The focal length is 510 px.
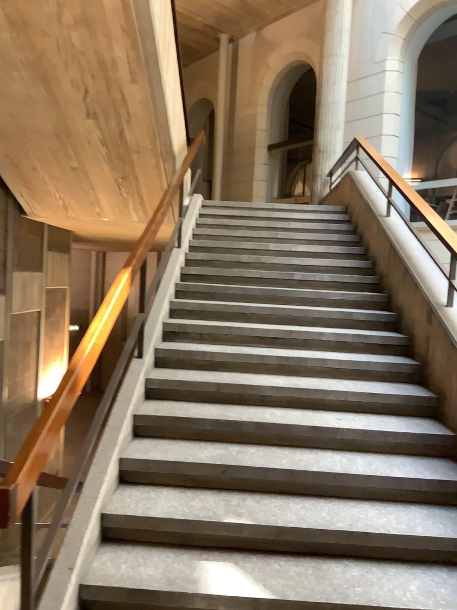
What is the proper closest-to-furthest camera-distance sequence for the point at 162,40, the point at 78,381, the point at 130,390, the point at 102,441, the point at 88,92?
the point at 78,381
the point at 102,441
the point at 130,390
the point at 162,40
the point at 88,92

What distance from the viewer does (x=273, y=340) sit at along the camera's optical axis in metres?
4.02

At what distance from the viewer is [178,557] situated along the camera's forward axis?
7.70 ft

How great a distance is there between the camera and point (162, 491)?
2662mm

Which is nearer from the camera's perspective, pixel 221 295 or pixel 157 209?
pixel 157 209

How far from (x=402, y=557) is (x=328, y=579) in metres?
0.43

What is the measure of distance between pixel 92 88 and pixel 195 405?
3.21m

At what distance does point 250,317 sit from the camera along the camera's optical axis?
14.1 ft

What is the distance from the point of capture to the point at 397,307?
4332mm

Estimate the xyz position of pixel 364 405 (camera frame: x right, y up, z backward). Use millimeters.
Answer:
(912, -712, -3391)

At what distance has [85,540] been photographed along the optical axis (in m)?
2.23

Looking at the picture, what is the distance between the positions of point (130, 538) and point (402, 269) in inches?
119

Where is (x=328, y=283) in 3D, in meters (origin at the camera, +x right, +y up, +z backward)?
(0.96, 0.14, -4.82)

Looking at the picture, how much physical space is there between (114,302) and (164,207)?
5.08ft

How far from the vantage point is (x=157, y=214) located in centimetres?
391

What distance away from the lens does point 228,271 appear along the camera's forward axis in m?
4.99

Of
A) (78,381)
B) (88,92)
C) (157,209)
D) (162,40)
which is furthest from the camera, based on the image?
(88,92)

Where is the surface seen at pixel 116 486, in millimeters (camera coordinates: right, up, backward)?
(-581, -982, -2658)

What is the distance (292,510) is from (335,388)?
3.82 feet

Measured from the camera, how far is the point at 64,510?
7.08ft

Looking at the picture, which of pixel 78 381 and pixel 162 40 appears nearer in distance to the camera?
pixel 78 381

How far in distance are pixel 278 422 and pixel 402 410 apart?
2.78 feet

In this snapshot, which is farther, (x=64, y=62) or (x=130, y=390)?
(x=64, y=62)
